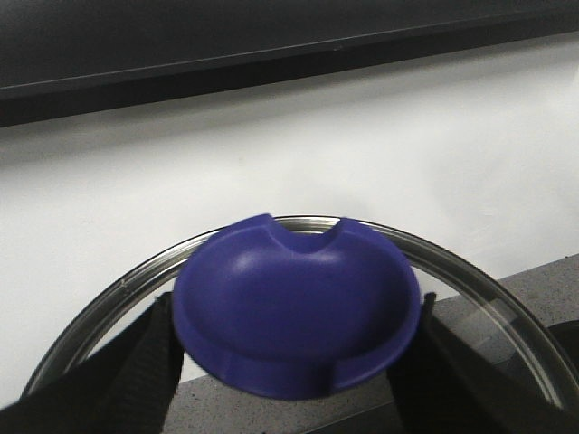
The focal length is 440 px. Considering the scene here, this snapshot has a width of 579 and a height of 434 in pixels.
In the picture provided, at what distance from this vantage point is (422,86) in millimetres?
405

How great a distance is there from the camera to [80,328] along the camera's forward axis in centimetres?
14.9

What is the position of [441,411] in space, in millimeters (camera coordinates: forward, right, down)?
(84, 28, 40)

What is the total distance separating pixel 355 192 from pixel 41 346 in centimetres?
31.2

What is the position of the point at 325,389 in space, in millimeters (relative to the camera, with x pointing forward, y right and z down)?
(83, 7, 35)

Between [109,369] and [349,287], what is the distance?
0.180 feet

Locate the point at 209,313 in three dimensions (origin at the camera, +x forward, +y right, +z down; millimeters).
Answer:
(100, -18, 26)

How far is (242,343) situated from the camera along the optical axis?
0.317 ft

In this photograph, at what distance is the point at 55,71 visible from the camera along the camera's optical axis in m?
0.248

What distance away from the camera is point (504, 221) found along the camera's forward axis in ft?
1.690

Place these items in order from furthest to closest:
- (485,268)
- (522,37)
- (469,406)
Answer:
(485,268)
(522,37)
(469,406)

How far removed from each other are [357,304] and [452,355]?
2.5 centimetres

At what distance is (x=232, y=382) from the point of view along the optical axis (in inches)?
3.33

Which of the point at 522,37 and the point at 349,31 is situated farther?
the point at 522,37

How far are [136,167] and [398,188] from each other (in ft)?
0.815

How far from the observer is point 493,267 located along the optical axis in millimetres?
545

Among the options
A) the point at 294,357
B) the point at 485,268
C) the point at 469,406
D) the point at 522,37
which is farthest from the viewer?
the point at 485,268

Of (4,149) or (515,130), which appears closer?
(4,149)

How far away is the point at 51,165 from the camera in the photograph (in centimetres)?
32.5

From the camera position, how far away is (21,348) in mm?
384

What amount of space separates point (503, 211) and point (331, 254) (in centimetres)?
45.7

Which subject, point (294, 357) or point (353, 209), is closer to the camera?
point (294, 357)

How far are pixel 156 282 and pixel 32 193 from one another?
22.1cm
